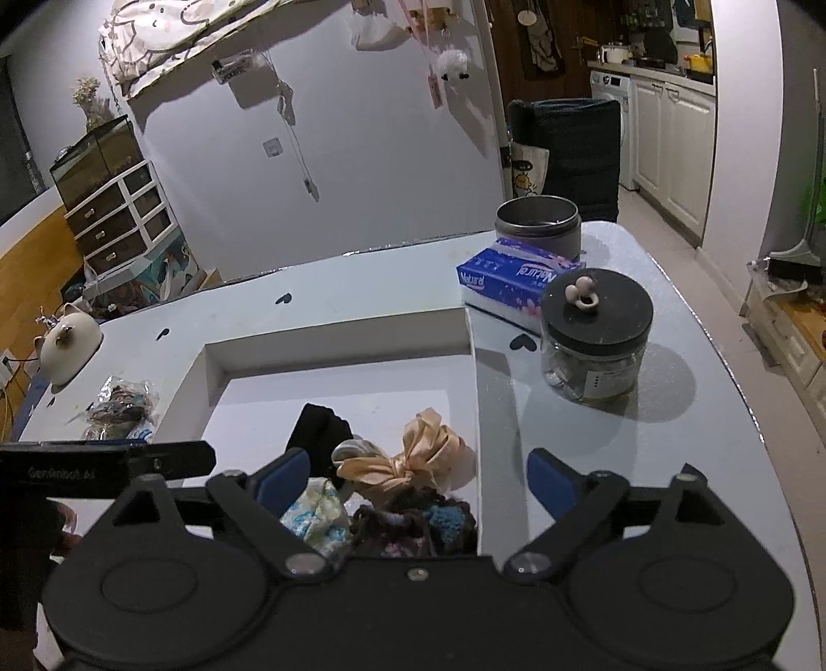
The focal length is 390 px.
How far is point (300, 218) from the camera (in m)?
1.174
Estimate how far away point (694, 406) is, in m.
0.281
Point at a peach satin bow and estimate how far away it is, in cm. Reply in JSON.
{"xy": [413, 460], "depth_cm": 27.5}
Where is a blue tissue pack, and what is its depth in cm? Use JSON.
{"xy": [517, 282], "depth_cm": 36.6}
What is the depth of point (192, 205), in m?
1.118
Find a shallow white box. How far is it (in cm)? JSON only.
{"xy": [336, 344], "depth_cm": 40.3}
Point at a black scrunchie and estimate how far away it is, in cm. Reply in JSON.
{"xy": [320, 429], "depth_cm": 29.5}
